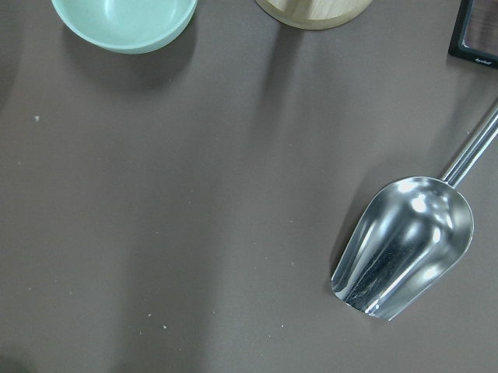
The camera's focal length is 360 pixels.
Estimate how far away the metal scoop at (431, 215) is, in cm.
33.8
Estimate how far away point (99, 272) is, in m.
0.361
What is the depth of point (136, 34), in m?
0.355
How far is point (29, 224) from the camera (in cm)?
36.1
